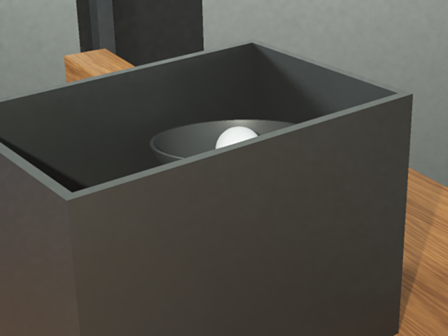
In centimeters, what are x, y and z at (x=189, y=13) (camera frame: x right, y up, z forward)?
(-11.3, 50.3, 306.6)

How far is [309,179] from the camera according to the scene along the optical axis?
0.688m

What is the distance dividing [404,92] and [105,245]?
0.276m

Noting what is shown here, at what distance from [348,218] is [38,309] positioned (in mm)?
244

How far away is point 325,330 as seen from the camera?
75.5 centimetres

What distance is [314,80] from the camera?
2.650ft

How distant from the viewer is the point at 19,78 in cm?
349.6

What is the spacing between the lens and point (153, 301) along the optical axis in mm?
635

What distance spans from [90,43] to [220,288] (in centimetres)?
234.5

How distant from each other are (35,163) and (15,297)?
0.414 feet

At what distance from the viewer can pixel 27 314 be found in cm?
67.9

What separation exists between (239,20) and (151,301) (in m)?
3.614

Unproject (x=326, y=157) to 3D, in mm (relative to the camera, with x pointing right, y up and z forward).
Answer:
(75, 8, 692)

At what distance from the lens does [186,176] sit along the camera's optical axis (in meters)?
0.618

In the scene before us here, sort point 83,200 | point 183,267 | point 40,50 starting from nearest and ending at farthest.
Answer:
point 83,200 → point 183,267 → point 40,50

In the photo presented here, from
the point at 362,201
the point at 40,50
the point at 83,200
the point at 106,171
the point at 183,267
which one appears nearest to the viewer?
the point at 83,200

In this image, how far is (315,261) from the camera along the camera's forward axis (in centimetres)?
72.1

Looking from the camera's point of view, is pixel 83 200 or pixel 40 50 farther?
pixel 40 50

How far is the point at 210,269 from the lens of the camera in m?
0.657

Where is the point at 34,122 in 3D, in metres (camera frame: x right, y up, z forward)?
(-0.152, 0.037, 0.757)

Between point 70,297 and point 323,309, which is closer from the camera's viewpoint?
point 70,297

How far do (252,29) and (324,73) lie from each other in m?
3.273
